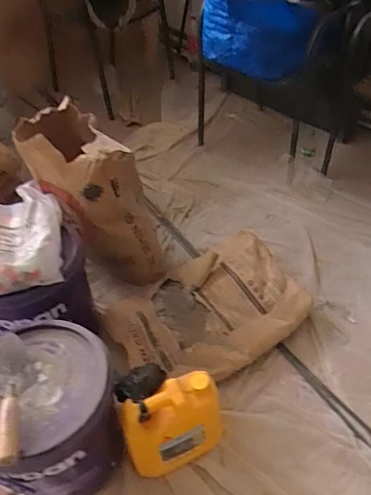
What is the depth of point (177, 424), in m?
1.008
